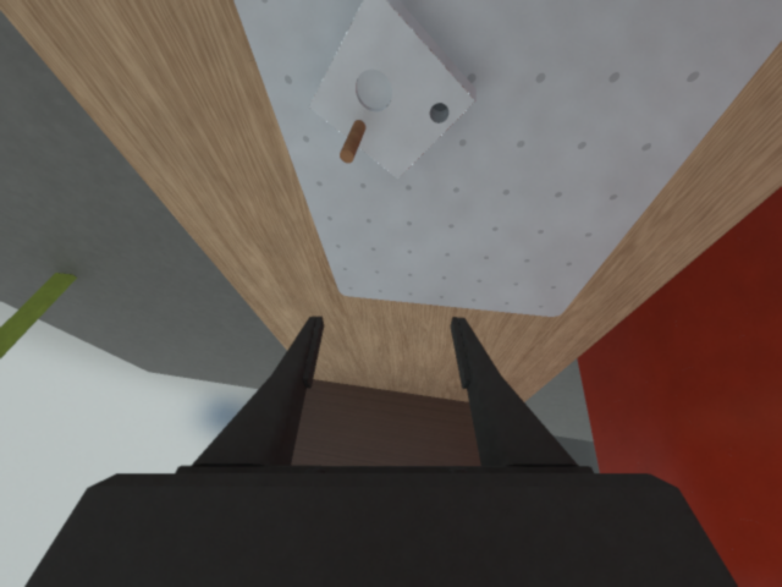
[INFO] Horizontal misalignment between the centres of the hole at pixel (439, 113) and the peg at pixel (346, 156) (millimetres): 62mm
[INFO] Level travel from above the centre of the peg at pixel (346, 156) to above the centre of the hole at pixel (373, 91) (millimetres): 28mm
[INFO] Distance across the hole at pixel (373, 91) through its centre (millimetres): 27mm
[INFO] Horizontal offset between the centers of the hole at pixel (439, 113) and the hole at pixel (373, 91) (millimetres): 49mm
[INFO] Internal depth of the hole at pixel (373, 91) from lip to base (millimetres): 4mm
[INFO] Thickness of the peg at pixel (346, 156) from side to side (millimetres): 10mm
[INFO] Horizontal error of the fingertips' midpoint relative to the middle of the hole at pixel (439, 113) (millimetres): 16mm
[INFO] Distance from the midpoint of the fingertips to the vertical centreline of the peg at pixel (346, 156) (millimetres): 50mm
